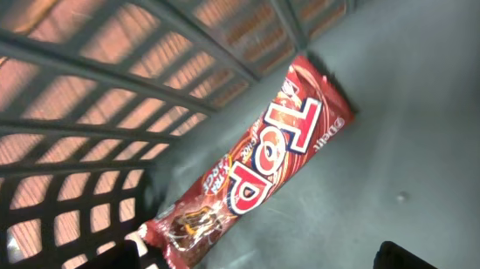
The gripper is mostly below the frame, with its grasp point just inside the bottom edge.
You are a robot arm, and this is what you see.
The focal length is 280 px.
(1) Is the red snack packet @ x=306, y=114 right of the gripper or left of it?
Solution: right
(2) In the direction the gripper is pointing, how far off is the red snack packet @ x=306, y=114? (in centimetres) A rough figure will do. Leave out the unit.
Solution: 9
